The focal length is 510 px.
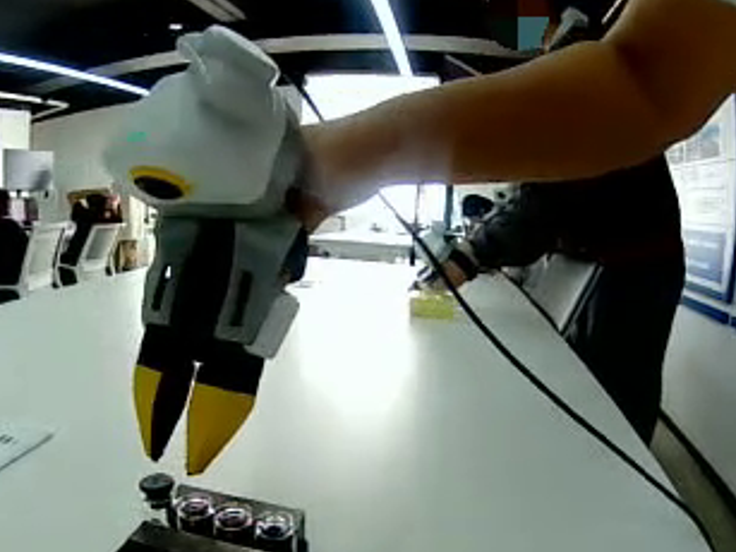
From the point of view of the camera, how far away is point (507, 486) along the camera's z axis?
37.4 cm

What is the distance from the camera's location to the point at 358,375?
623 mm

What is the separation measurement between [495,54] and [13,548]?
16.946 ft

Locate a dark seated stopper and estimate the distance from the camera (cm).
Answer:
[157,490], 22.3 cm

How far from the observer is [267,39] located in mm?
4593

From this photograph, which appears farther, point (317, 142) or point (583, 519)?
point (583, 519)

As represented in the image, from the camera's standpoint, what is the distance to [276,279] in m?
0.231

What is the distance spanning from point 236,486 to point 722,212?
2785mm

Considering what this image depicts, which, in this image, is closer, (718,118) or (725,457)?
(725,457)

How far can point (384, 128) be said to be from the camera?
26.7cm

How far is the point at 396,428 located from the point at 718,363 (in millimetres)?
2424

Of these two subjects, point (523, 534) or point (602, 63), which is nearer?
point (602, 63)

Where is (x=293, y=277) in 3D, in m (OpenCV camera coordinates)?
(-0.036, 0.000, 0.248)

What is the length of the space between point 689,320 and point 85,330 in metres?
2.891

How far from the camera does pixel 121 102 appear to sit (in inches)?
226.30

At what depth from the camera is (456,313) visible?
1081 millimetres

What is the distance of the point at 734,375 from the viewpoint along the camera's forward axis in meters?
1.949

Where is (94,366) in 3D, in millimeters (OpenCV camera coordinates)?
(-349, 103, 577)
